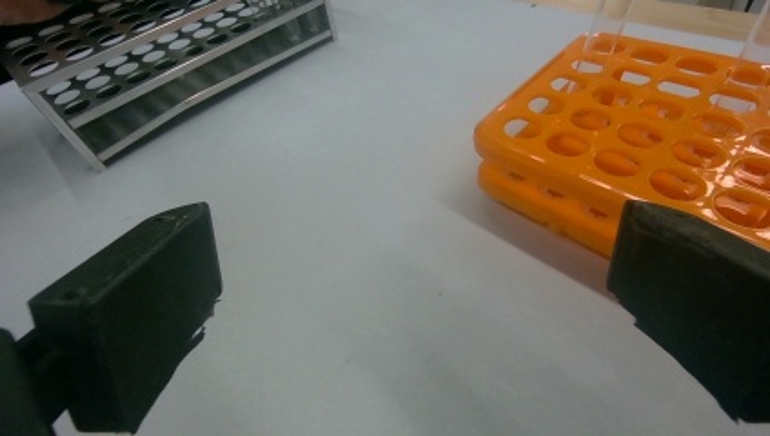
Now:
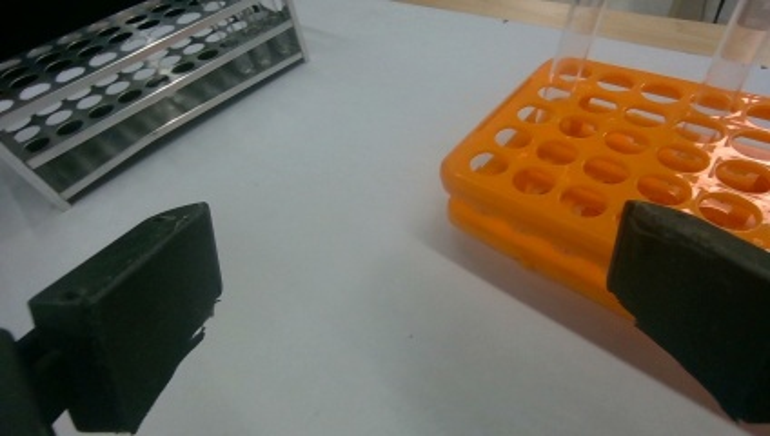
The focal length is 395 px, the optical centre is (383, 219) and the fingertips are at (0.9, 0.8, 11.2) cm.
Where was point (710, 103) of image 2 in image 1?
[745, 78]
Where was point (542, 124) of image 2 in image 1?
[575, 93]
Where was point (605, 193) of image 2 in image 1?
[639, 155]
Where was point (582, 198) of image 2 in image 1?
[616, 160]
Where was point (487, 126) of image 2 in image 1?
[521, 94]
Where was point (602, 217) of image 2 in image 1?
[636, 177]
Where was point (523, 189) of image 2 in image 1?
[557, 151]
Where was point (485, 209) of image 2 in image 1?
[518, 172]
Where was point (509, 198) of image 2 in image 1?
[542, 161]
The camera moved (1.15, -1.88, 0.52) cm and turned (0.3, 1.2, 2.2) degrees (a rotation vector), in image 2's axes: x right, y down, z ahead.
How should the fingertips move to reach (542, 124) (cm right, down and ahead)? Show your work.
In image 1: (575, 93)
Lens distortion: small
Without the rotation = (575, 93) rotated by (-0.3, -1.2, -2.2) degrees = (560, 89)
Disparity in y = 89 − 124 = -35 px
Pixels from centre = 89 − 219 = -130 px
Depth = (focal length × move down − pixels from centre × move ahead) / disparity = (395 × (-1.88) − (-130) × 0.52) / (-35) = (-742.6 − (-67.6)) / (-35) = -675 / (-35) = 19.3 cm
Right of the camera = (x − centre x) × depth / focal length = (542 − 383) × 19.3 / 395 = 7.8 cm
Down from the camera = (y − centre y) × depth / focal length = (124 − 219) × 19.3 / 395 = -4.6 cm
From the fingertips = (right, down, depth) − fingertips = (7.8, -4.6, 19.3) − (0.9, 0.8, 11.2) = (6.9, -5.4, 8.1) cm
Would closing now pinch that exact spot? no
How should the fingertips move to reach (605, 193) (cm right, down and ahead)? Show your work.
In image 1: (639, 155)
Lens distortion: small
Without the rotation = (639, 155) rotated by (-0.3, -1.2, -2.2) degrees = (625, 148)
Disparity in y = 148 − 193 = -45 px
Pixels from centre = 148 − 219 = -71 px
Depth = (focal length × move down − pixels from centre × move ahead) / disparity = (395 × (-1.88) − (-71) × 0.52) / (-45) = (-742.6 − (-36.92)) / (-45) = -705.68 / (-45) = 15.7 cm
Right of the camera = (x − centre x) × depth / focal length = (605 − 383) × 15.7 / 395 = 8.8 cm
Down from the camera = (y − centre y) × depth / focal length = (193 − 219) × 15.7 / 395 = -1.0 cm
From the fingertips = (right, down, depth) − fingertips = (8.8, -1.0, 15.7) − (0.9, 0.8, 11.2) = (7.9, -1.8, 4.5) cm
Would closing now pinch that exact spot? no
